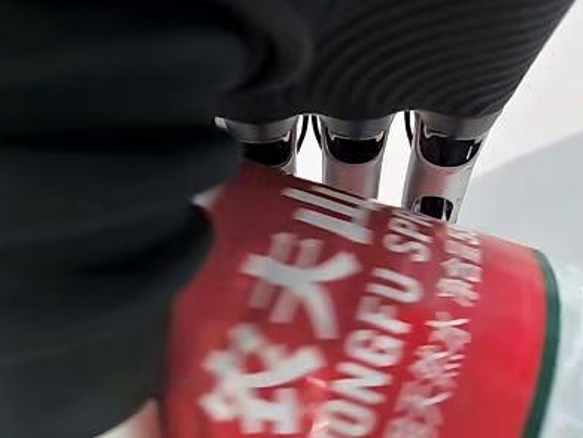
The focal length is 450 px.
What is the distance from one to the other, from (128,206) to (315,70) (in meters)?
0.037

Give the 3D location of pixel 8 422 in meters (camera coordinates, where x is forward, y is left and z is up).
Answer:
(0.060, 0.038, -0.028)

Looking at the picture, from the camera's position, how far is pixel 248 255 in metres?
0.080

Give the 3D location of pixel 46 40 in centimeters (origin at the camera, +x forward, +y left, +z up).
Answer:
(4.2, 2.1, 1.5)

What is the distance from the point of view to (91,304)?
0.054 meters

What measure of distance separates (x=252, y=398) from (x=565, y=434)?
2.04 inches

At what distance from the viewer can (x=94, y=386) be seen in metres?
0.061

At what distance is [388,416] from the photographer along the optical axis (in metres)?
0.069

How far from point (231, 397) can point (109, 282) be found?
29 millimetres

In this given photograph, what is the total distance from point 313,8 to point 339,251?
0.041m

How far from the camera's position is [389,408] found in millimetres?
69

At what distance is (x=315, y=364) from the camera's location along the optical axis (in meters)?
0.072

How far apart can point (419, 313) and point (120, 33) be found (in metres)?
0.060

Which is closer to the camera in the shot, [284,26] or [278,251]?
[284,26]

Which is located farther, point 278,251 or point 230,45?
point 278,251

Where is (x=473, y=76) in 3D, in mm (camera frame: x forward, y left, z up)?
(76, -30, 23)

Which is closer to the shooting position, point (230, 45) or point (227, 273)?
point (230, 45)

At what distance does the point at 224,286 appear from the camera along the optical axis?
0.251ft

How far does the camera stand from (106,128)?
0.160ft

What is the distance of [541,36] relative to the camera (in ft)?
0.227

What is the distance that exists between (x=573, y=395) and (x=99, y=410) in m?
0.075
